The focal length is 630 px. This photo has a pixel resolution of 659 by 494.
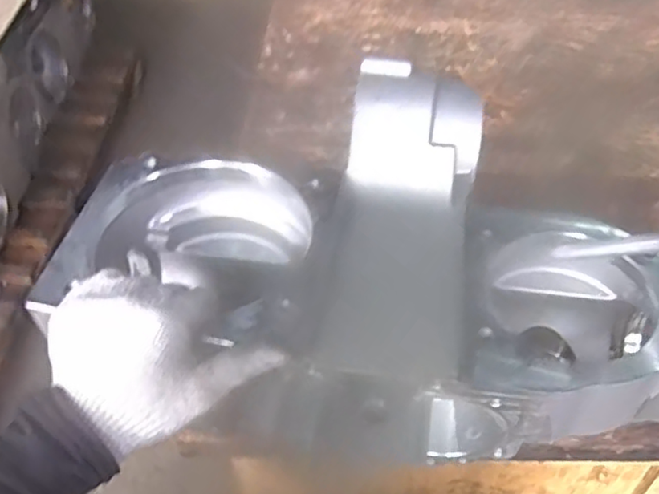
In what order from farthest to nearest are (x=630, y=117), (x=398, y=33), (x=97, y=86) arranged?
(x=97, y=86)
(x=398, y=33)
(x=630, y=117)

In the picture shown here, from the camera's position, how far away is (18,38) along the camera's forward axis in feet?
4.63

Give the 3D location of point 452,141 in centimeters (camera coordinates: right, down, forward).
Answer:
(10.4, -8.9, 53.0)

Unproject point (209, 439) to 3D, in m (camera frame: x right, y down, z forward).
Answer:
(-0.102, 0.166, 0.544)

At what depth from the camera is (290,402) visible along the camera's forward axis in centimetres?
49.1

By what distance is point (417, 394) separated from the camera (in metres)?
0.52

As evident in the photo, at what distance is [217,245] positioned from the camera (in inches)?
22.45

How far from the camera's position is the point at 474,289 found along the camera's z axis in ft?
1.66

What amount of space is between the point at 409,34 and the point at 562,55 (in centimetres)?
24.0

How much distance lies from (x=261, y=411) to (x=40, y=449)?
0.17 meters

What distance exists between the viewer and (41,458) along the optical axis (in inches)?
14.17

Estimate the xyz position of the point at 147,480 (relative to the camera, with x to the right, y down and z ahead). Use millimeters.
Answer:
(-287, 371, 1005)

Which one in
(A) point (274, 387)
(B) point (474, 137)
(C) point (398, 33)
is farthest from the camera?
(C) point (398, 33)

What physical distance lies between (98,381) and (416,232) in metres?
0.25

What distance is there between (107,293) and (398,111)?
27.2 centimetres

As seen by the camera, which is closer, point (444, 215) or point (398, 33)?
point (444, 215)

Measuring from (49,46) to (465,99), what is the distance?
4.268 feet

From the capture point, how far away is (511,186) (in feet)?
2.47

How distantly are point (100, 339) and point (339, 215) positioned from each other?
194mm

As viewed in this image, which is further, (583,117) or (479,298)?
(583,117)

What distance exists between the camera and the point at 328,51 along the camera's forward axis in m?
0.97

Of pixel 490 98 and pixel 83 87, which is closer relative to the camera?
pixel 490 98

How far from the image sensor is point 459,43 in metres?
0.99
